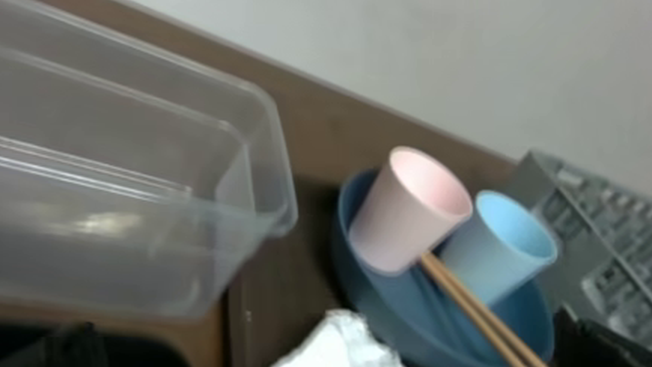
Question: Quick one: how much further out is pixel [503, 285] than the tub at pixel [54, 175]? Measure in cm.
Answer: Pixel [503, 285] is farther by 19.9 centimetres.

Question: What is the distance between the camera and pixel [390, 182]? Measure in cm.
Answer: It's about 35.6 centimetres away.

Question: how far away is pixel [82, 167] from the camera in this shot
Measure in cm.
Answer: Estimated at 32.2 centimetres.

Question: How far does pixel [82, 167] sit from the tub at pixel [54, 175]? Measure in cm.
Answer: Around 14.0 centimetres, point to point.

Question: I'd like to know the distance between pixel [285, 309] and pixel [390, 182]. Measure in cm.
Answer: My estimate is 11.6 centimetres.

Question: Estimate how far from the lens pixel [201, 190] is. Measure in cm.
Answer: 35.2 centimetres.

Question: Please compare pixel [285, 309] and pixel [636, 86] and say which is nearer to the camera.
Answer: Closer: pixel [285, 309]

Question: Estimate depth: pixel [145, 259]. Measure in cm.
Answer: Maybe 24.3 centimetres.

